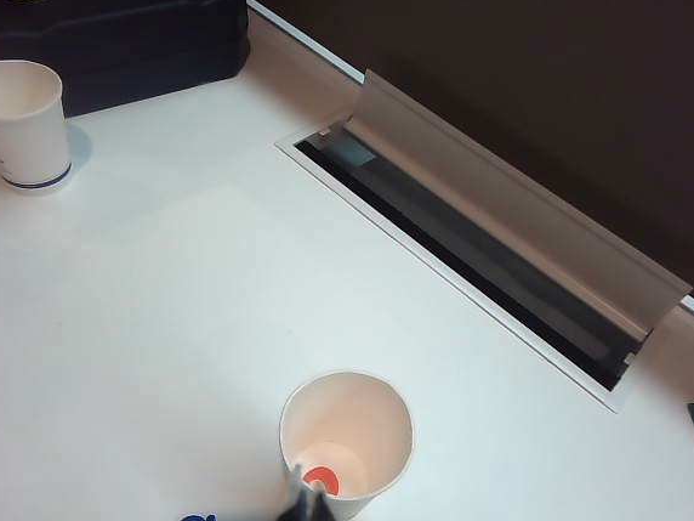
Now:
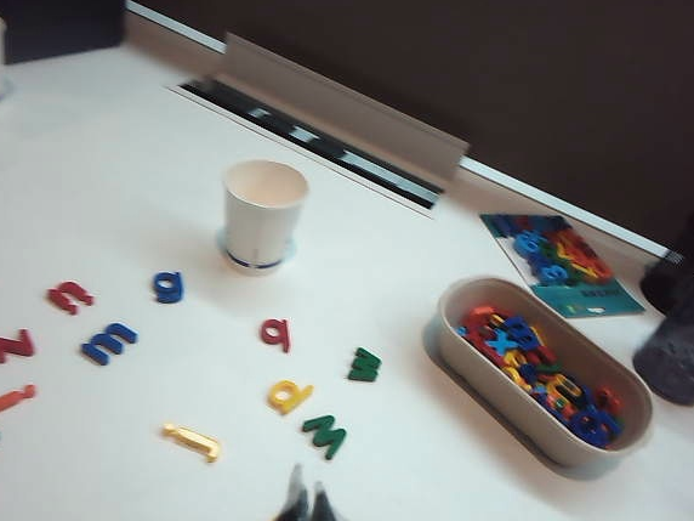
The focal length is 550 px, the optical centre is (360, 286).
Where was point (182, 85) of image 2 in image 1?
[300, 144]
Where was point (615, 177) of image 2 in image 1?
out of view
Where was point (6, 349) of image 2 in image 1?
out of view
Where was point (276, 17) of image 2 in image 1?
[436, 55]
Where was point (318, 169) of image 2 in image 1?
[460, 302]
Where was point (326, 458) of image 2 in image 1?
out of view
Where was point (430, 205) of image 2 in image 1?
[613, 383]
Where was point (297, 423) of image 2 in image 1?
out of view
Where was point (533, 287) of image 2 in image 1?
out of view
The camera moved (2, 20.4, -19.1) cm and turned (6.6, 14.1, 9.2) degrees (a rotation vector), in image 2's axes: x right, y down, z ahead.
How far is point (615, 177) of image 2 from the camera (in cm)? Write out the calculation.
Same point in image 1: out of view, so can't triangulate
Depth by eye ~ 68.3 cm
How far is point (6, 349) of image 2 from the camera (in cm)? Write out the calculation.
Same point in image 1: out of view, so can't triangulate
Depth by eye ~ 37.8 cm
